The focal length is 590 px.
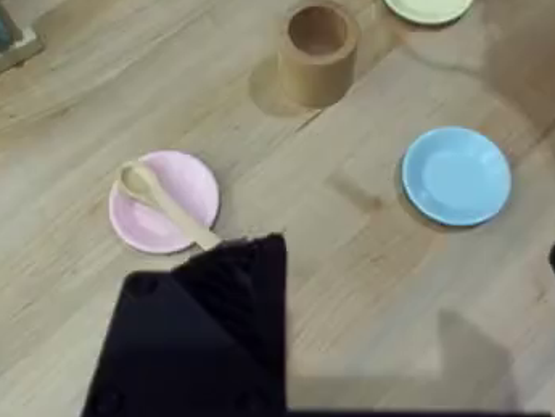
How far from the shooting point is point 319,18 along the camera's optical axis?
1.420 ft

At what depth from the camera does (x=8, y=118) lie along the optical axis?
1.522 ft

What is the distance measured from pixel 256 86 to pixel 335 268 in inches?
6.35

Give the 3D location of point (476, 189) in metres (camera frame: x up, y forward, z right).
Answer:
(0.014, 0.430, 0.147)

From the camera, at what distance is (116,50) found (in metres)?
0.485

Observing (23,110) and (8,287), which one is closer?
(8,287)

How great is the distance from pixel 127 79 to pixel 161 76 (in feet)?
0.089

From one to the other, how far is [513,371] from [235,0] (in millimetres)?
363

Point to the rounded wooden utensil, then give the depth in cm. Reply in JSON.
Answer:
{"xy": [158, 194], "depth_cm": 41.8}

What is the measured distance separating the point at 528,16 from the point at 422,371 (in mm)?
310

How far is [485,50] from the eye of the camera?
0.478 m

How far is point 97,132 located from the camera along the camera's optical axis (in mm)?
458

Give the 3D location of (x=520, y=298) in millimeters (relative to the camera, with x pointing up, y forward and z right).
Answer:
(-63, 404, 169)

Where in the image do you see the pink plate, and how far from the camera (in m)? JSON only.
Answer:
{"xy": [192, 185], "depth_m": 0.431}

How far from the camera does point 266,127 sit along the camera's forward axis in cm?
45.6

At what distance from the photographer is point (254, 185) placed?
1.439 ft

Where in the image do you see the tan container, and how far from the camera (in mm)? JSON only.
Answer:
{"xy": [319, 52], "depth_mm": 450}

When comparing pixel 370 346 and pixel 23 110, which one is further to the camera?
pixel 23 110

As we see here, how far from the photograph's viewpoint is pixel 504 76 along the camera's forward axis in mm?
469

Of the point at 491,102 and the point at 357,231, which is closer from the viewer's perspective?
the point at 357,231
